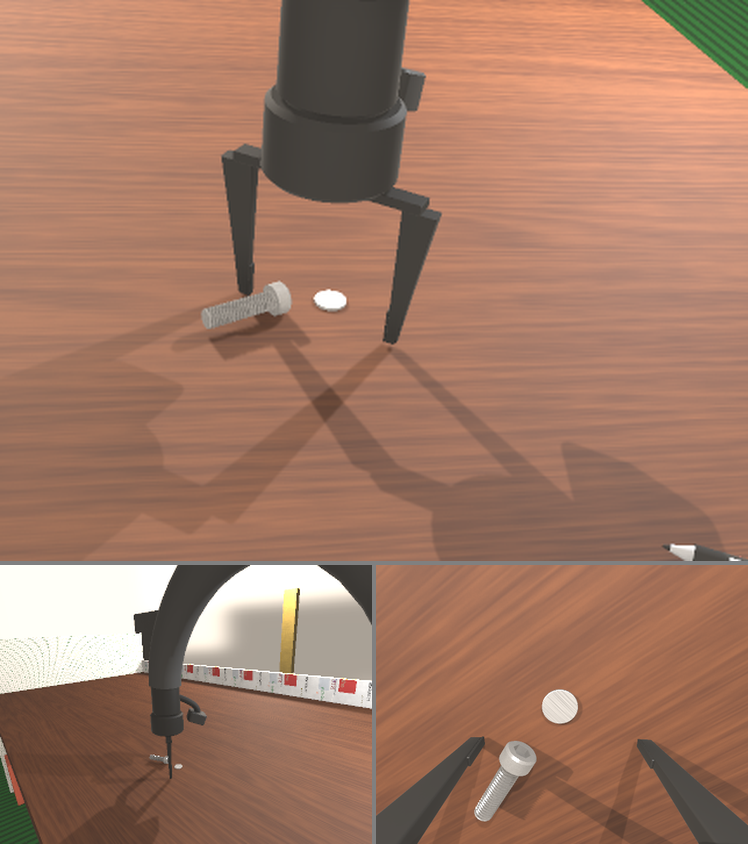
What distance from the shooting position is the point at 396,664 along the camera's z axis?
0.109 meters

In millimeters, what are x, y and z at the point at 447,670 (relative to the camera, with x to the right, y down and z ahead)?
(-58, -18, 110)

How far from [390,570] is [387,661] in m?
0.041

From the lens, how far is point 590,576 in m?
0.096

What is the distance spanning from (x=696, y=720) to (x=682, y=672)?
0.100ft

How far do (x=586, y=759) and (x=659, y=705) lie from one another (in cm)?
5.2

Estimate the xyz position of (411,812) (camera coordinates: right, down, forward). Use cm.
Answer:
(-4.9, 3.5, 7.1)

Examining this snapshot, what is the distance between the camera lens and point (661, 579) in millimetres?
97

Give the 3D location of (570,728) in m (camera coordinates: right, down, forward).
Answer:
(0.005, 0.014, 0.123)

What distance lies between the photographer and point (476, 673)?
11.1 centimetres

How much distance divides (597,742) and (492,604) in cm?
9.0

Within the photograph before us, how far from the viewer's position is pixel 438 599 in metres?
0.099

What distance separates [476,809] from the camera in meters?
0.129

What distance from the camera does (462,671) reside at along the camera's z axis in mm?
111

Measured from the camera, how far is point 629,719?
121 millimetres

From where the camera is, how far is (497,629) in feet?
0.340
